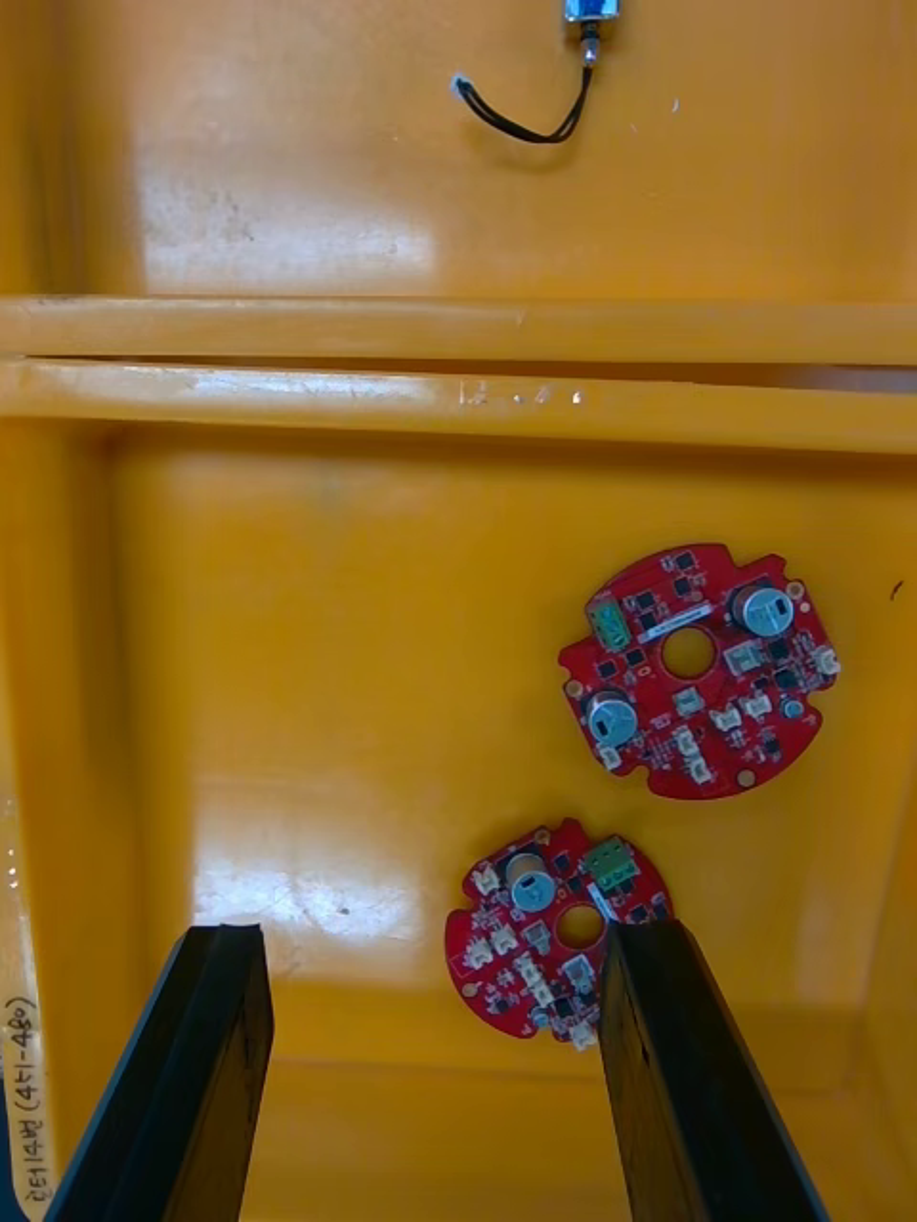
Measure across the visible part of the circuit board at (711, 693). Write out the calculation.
Actual size ≈ 9.0 cm
Endpoints: (644, 559), (757, 785)
Size in pixels = √((757 − 644)² + (785 − 559)²) = 253 px
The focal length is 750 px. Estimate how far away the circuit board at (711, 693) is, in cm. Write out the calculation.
Distance from the camera = focal length × actual size / size in pixels = 750 × 9.0 / 253 = 26.7 cm
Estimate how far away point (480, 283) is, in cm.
24.8
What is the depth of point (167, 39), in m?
0.235
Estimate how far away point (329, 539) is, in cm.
26.9
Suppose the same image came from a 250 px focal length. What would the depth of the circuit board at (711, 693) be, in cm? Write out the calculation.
Distance from the camera = focal length × actual size / size in pixels = 250 × 9.0 / 253 = 8.9 cm
